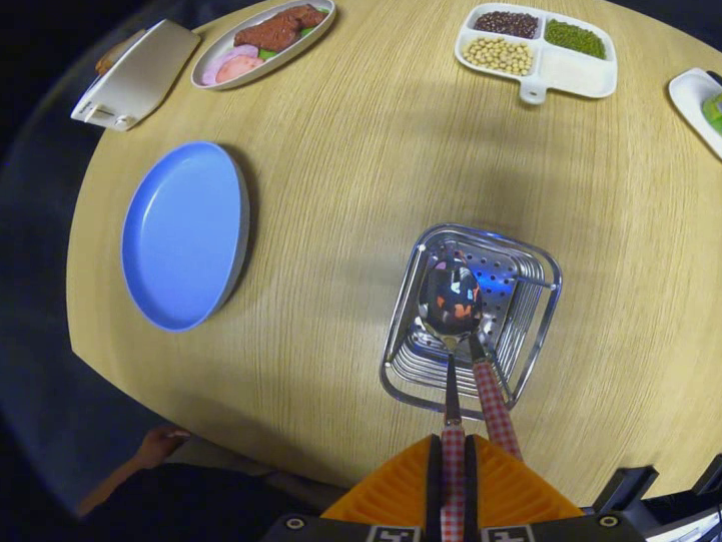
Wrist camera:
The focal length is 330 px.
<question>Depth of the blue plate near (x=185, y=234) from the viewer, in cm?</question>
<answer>about 31.3 cm</answer>
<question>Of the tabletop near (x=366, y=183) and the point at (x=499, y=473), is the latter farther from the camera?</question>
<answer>no</answer>
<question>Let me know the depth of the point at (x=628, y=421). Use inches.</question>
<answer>about 7.2 in</answer>
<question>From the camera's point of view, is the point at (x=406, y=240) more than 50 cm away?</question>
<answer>no</answer>
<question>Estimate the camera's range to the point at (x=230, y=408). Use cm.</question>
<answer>about 31.4 cm</answer>
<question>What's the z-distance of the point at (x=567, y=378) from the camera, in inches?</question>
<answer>about 8.1 in</answer>
